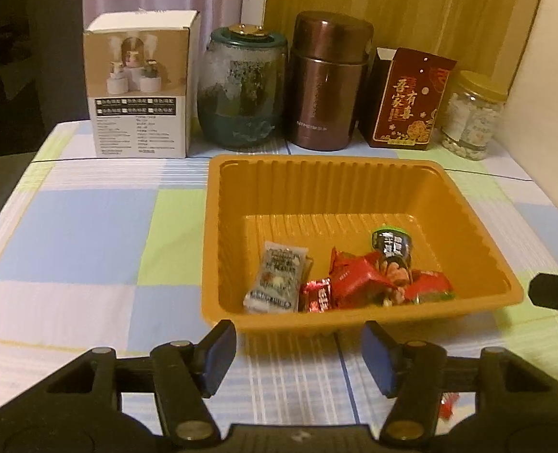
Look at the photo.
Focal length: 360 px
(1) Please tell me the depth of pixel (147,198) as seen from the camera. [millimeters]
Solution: approximately 404mm
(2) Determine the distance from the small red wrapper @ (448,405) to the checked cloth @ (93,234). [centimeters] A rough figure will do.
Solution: approximately 38cm
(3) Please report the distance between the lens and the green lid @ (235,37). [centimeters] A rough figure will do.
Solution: approximately 41cm
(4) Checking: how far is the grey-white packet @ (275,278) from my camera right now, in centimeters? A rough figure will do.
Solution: approximately 31cm
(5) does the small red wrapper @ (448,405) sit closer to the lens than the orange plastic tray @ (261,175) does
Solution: yes
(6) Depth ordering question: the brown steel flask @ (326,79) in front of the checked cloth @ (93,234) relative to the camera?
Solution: no
